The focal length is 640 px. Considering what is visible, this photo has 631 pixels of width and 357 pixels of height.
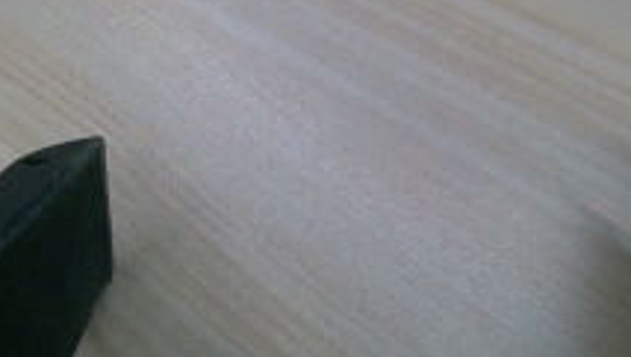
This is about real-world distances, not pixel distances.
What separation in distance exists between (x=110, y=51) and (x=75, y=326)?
0.194 feet

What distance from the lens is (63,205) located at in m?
0.074

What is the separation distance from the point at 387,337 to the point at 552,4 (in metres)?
0.074

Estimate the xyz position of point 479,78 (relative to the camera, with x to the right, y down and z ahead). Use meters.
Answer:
(0.030, -0.019, 0.119)

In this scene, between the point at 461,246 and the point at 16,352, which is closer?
the point at 16,352

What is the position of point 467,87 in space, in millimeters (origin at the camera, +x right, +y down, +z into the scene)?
(28, -17, 118)

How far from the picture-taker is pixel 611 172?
4.37 inches

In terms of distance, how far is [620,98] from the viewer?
0.384 ft

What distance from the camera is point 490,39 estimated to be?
12.2 cm

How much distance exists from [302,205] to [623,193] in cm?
5.5

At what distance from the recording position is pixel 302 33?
0.400 ft

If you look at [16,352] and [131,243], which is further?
[131,243]

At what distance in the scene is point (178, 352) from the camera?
3.86 inches

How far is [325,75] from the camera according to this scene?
0.388 ft

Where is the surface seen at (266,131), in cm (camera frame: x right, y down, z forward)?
(-0.9, -0.8, 11.3)

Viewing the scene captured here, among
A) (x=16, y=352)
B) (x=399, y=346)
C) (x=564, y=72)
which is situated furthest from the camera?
(x=564, y=72)

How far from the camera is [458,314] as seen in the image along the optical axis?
3.97 inches

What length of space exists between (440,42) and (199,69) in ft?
0.152

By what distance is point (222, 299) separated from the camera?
10.1 centimetres

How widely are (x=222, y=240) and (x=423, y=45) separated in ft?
0.173

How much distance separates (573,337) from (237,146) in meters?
0.062

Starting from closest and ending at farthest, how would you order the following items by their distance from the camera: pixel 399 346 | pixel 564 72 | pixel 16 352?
pixel 16 352
pixel 399 346
pixel 564 72

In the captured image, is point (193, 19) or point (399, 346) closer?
point (399, 346)
